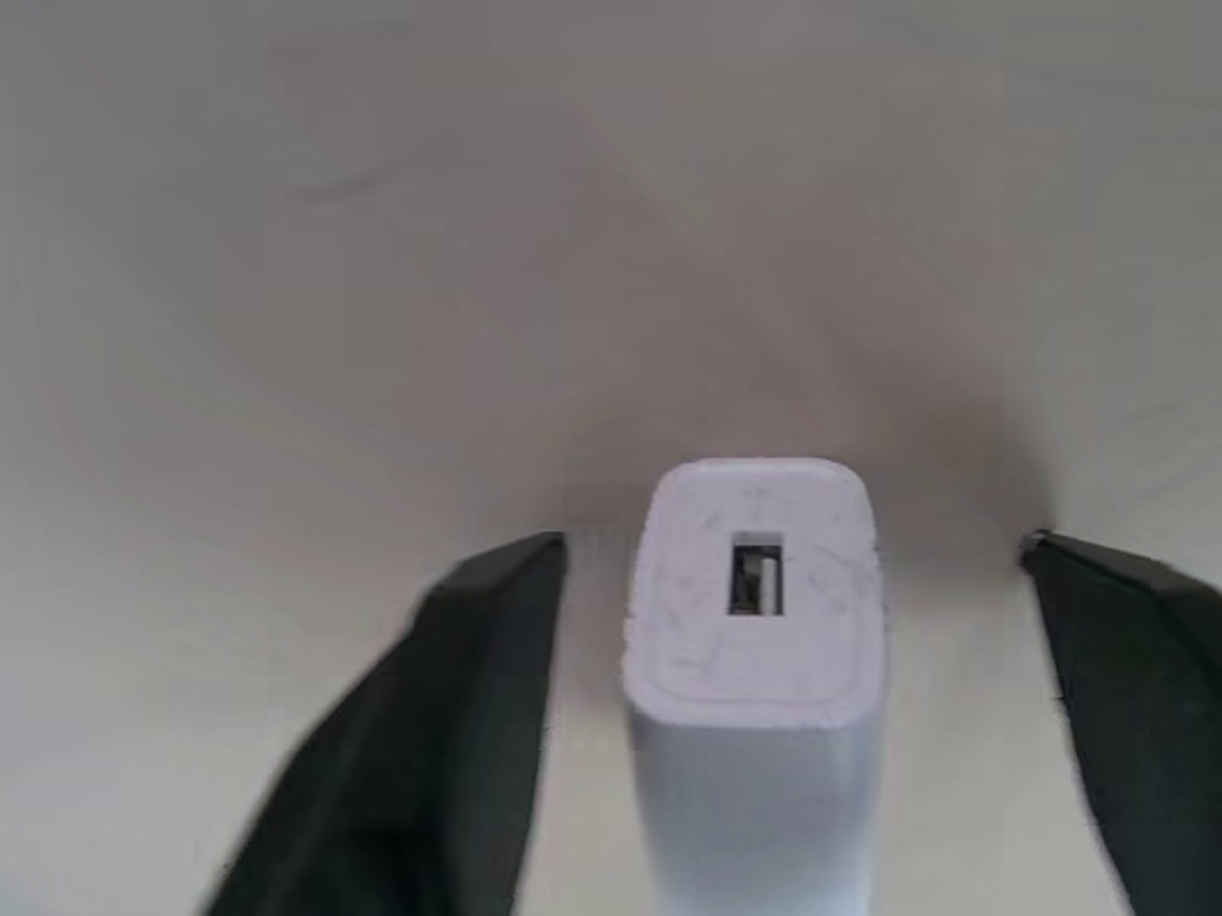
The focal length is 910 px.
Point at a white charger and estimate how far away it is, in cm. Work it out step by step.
Location: (758, 629)
Endpoints: (634, 736), (877, 736)
Span in the image = 877 - 634 = 243 px
True span ≈ 2.2 cm
Distance from the camera = focal length · true span / span in the image = 910 · 2.2 / 243 = 8.2 cm
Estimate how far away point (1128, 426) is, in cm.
9.7
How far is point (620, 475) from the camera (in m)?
0.105
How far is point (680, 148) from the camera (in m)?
0.083
